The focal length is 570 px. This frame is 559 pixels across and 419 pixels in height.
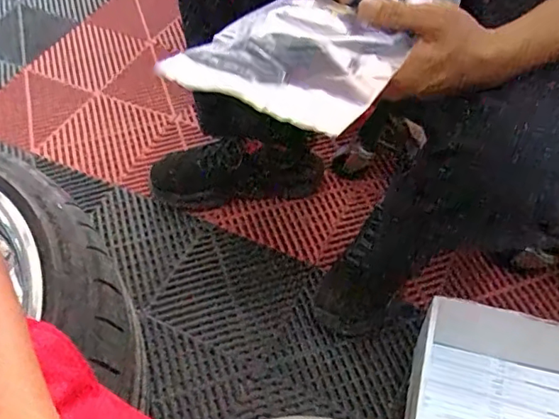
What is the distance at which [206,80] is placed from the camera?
41.2cm

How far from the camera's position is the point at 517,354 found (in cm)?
75.8

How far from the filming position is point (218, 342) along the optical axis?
2.783ft

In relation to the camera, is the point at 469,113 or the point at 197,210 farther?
the point at 197,210

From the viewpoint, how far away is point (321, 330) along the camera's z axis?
85.0 centimetres

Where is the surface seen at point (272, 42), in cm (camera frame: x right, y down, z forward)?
(-0.6, -12.8, 43.4)

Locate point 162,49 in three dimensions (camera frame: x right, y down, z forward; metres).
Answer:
(-0.265, -0.362, 1.290)

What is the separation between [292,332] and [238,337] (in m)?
0.08

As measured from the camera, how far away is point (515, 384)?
75.3 cm

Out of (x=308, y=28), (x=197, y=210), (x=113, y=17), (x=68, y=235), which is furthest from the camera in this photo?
(x=113, y=17)

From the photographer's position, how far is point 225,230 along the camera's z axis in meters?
0.97

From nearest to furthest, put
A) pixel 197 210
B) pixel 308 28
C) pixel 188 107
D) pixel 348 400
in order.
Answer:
pixel 308 28 → pixel 348 400 → pixel 197 210 → pixel 188 107

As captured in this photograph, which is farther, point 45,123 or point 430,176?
point 45,123

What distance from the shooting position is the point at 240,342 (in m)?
0.84

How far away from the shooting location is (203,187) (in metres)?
1.02

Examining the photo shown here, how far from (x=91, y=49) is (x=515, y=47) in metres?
1.16

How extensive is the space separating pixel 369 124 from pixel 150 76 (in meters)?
0.52

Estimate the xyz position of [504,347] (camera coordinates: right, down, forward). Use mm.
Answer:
(302, 185, 757)

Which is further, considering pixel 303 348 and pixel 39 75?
pixel 39 75

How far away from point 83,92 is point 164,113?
0.21 m

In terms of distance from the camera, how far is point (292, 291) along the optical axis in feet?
2.94

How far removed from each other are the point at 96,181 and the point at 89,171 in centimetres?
2.9

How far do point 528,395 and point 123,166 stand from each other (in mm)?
785
